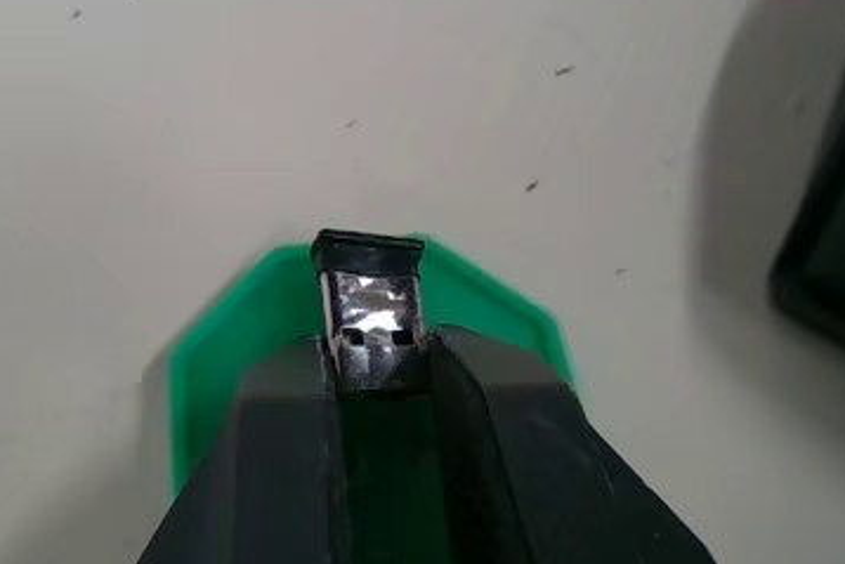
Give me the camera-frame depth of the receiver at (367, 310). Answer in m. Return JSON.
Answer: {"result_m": 0.101}
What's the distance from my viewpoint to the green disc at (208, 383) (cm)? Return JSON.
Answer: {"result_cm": 10.8}
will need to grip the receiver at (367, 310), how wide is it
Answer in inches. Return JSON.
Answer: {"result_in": 0.4}
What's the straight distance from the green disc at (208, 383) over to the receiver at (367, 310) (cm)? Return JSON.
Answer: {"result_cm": 2.1}
